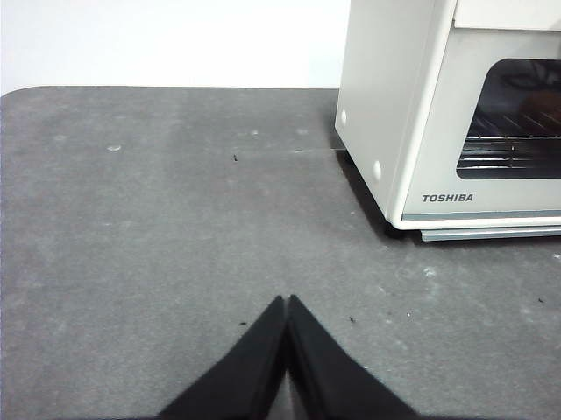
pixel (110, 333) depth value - 9.9 inches
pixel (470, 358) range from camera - 9.9 inches
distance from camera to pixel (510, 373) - 9.5 inches
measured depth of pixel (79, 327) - 10.1 inches
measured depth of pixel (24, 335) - 9.8 inches
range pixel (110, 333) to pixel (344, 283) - 6.5 inches
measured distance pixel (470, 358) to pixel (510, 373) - 0.9 inches
